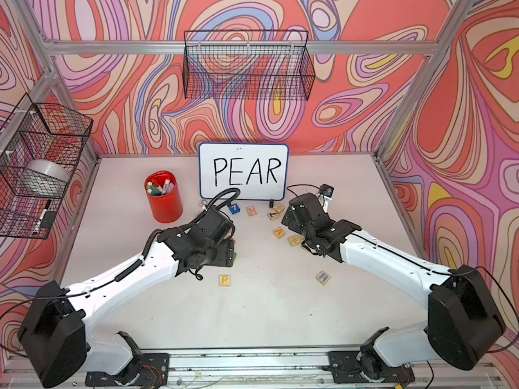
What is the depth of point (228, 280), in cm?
88.7
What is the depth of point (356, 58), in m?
0.973
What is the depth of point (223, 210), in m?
0.722
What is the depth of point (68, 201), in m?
1.079
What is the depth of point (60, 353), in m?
0.398
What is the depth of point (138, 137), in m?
1.199
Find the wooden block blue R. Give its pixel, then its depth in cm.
(323, 277), 89.4 cm
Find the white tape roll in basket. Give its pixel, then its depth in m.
(41, 177), 0.706 m
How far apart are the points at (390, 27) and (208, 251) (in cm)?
85.3
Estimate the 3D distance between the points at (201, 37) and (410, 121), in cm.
78.9
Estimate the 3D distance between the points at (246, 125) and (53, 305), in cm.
90.5
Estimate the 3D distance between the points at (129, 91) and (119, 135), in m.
0.209
